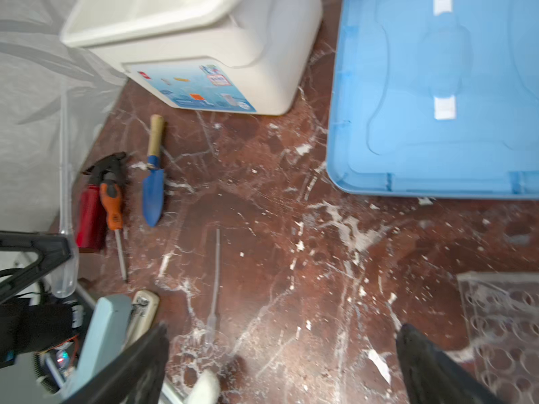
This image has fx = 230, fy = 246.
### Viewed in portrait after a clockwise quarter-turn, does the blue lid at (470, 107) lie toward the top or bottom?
bottom

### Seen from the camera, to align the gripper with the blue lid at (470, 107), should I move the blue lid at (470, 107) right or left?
left

